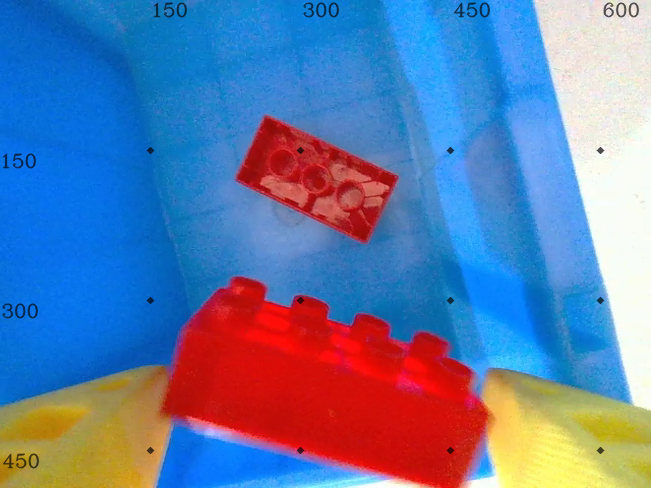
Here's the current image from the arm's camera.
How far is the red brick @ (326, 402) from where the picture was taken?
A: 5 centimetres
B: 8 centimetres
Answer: B
